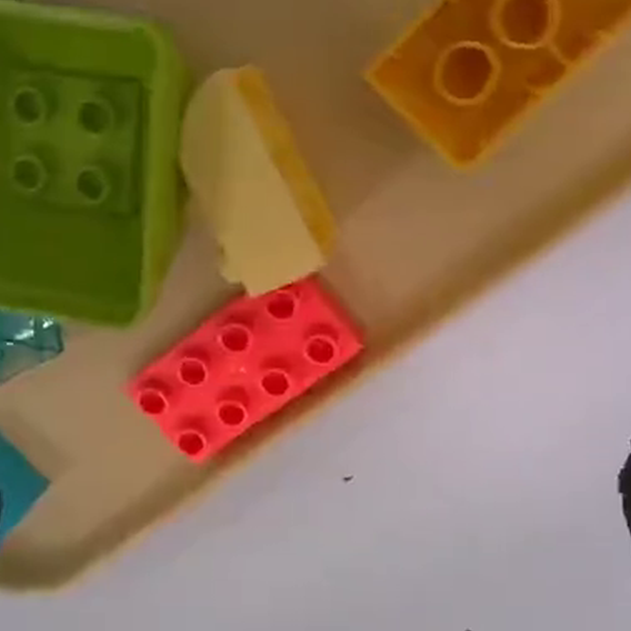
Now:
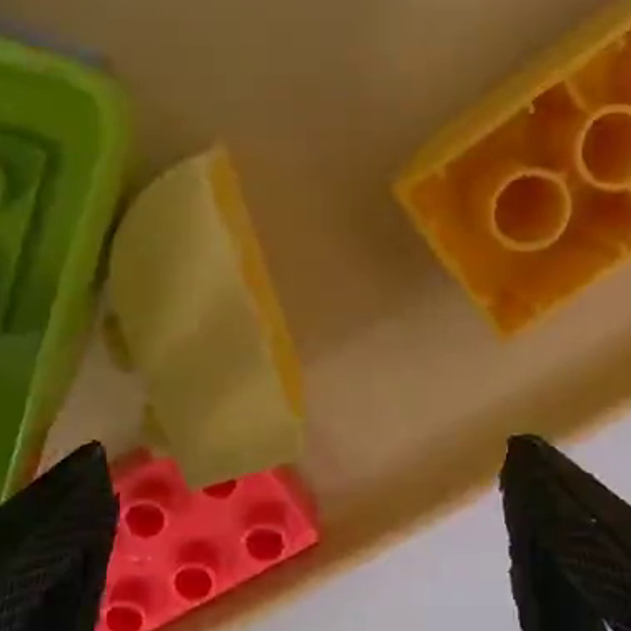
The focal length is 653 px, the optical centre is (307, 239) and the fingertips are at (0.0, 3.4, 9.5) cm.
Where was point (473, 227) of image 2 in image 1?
[430, 93]
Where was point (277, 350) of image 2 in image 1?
[300, 199]
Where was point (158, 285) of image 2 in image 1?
[213, 162]
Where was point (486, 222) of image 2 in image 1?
[435, 87]
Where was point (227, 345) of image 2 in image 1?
[264, 198]
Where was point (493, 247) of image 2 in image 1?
[445, 105]
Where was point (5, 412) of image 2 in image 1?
[135, 258]
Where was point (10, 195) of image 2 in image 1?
[119, 119]
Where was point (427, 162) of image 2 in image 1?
[385, 49]
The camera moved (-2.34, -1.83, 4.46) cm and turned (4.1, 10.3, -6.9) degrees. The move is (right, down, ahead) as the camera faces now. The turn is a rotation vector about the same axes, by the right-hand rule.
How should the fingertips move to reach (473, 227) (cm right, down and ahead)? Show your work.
In image 1: (430, 93)
Lens distortion: small
With the camera's turn undone = (430, 93) rotated by (-4.1, -10.3, 6.9) degrees = (324, 152)
Shift in x = 324 - 473 = -149 px
Pixels from centre = 324 - 307 = 17 px
Depth = (focal length · move right - pixels from centre · move ahead) / shift = (653 · (-2.34) - 17 · 4.46) / (-149) = (-1528.02 - 75.82) / (-149) = -1603.84 / (-149) = 10.8 cm
Right of the camera = (x - centre x) · depth / focal length = (473 - 307) · 10.8 / 653 = 2.7 cm
Down from the camera = (y - centre y) · depth / focal length = (227 - 239) · 10.8 / 653 = -0.2 cm
From the fingertips = (right, down, depth) - fingertips = (2.7, -0.2, 10.8) - (0.0, 3.4, 9.5) = (2.7, -3.6, 1.3) cm
Between the fingers? no
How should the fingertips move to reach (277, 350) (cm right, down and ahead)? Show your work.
In image 1: (300, 199)
Lens distortion: small
With the camera's turn undone = (300, 199) rotated by (-4.1, -10.3, 6.9) degrees = (184, 238)
Shift in y = 238 - 350 = -112 px
Pixels from centre = 238 - 239 = -1 px
Depth = (focal length · move down - pixels from centre · move ahead) / shift = (653 · (-1.83) - (-1) · 4.46) / (-112) = (-1194.99 - (-4.46)) / (-112) = -1190.53 / (-112) = 10.6 cm
Right of the camera = (x - centre x) · depth / focal length = (277 - 307) · 10.6 / 653 = -0.5 cm
Down from the camera = (y - centre y) · depth / focal length = (350 - 239) · 10.6 / 653 = 1.8 cm
From the fingertips = (right, down, depth) - fingertips = (-0.5, 1.8, 10.6) - (0.0, 3.4, 9.5) = (-0.5, -1.6, 1.1) cm
Between the fingers? no
